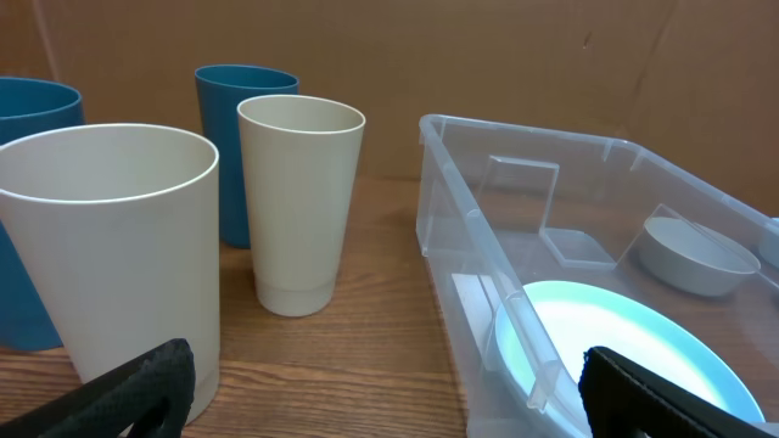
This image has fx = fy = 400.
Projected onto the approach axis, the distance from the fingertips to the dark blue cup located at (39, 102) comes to 200 mm.
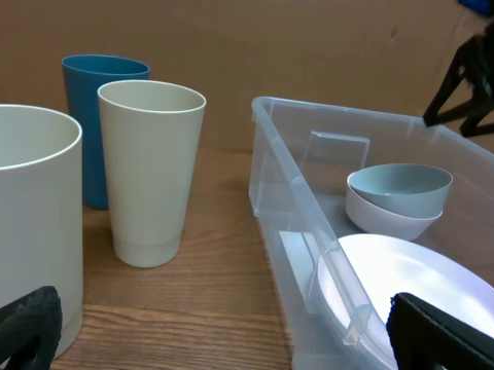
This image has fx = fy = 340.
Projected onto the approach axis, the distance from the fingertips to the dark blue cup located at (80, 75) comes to 258 mm.
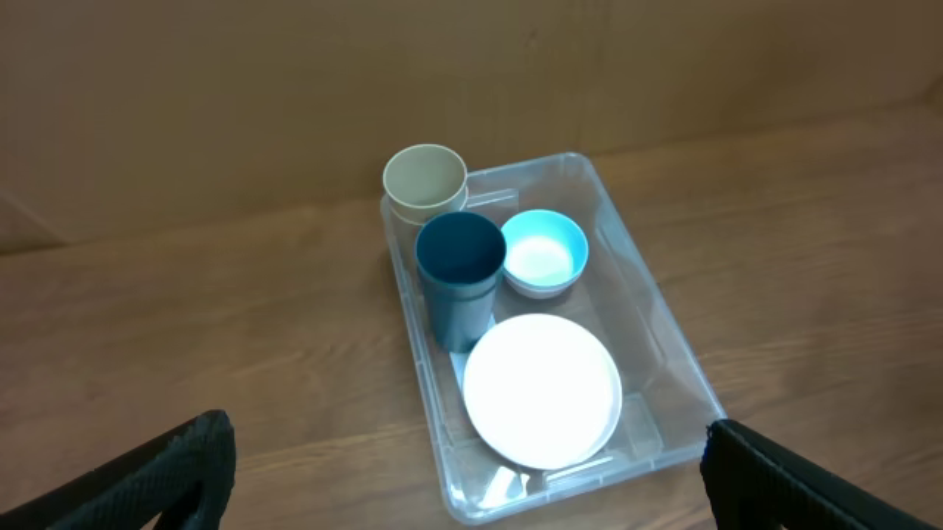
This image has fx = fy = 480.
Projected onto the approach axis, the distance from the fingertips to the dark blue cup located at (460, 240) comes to 404 mm.
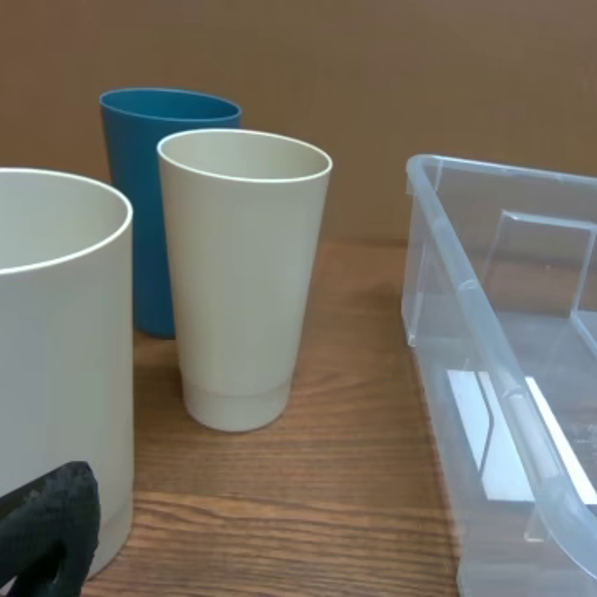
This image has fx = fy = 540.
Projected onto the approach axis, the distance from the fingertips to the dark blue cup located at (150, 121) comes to 256 mm.
